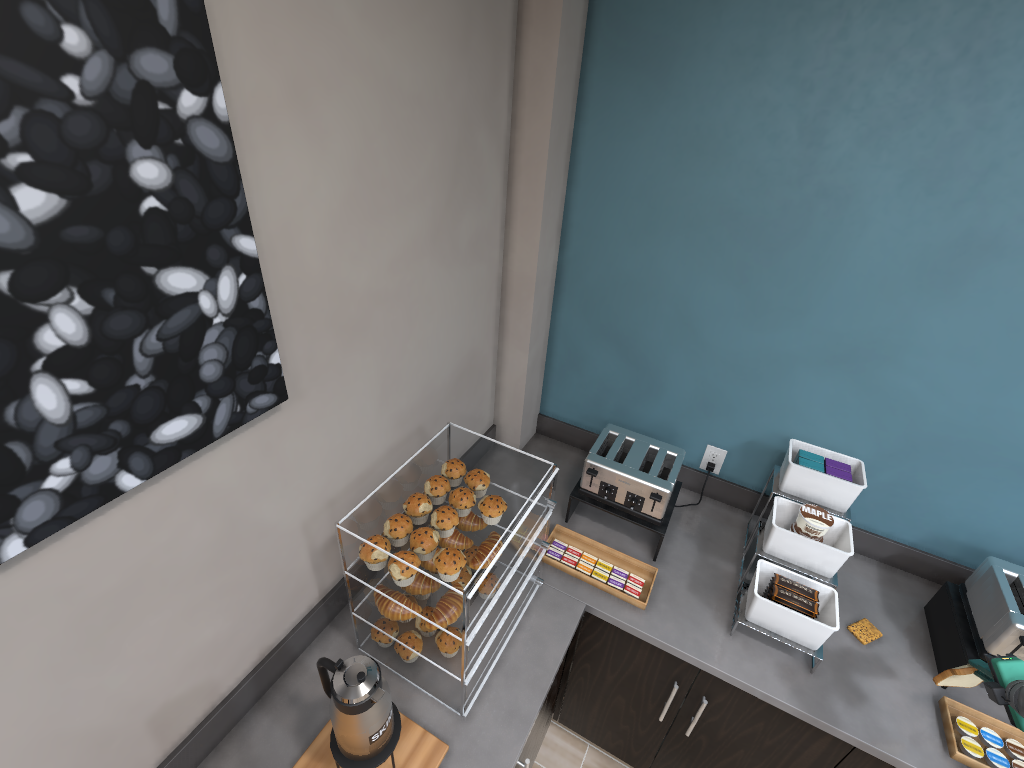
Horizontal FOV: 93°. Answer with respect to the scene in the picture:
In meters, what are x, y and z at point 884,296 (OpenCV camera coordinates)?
(1.039, -0.244, 1.365)

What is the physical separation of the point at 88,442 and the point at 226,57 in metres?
0.580

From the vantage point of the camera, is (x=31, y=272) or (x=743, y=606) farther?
(x=743, y=606)

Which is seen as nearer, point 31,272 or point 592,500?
point 31,272

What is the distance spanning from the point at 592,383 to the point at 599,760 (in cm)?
148.4

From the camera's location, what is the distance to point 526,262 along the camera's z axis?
1642 mm

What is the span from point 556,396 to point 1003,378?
136.1 cm

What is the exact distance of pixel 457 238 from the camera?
1.393 m

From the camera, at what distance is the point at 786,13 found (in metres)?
1.201

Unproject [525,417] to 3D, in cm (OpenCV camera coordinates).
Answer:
(5.5, 13.7, 199.9)

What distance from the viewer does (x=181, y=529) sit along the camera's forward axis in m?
0.885

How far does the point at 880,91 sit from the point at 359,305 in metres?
1.350

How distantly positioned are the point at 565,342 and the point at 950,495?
1319 mm

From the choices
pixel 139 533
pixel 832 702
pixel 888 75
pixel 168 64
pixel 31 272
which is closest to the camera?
pixel 31 272

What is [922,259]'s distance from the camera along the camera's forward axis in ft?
4.232

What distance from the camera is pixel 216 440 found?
0.848 metres

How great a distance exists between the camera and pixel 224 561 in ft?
3.268

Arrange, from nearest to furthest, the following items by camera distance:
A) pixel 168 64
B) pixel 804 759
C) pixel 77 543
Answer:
1. pixel 168 64
2. pixel 77 543
3. pixel 804 759

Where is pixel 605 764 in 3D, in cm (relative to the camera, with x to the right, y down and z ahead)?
(36.6, 148.9, 191.6)

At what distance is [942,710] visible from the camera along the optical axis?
4.216 ft

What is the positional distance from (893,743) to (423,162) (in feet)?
6.035

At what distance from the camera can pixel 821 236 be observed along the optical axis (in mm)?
1372

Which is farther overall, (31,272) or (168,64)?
(168,64)
